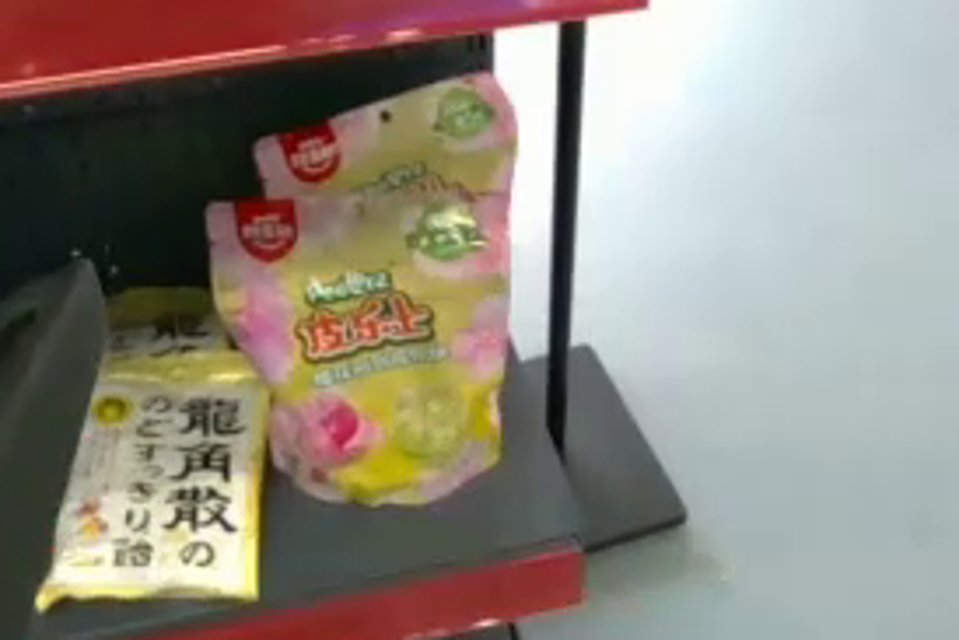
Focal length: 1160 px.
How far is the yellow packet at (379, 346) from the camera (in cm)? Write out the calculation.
Physical span ≈ 15.8 cm
Edges: (239, 346), (505, 346)
Span in the image = 505 - 239 = 266 px
Distance from the camera = focal length · physical span / span in the image = 1160 · 15.8 / 266 = 68.9 cm
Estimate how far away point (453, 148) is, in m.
0.705
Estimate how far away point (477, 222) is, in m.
0.657
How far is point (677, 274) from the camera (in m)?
1.707
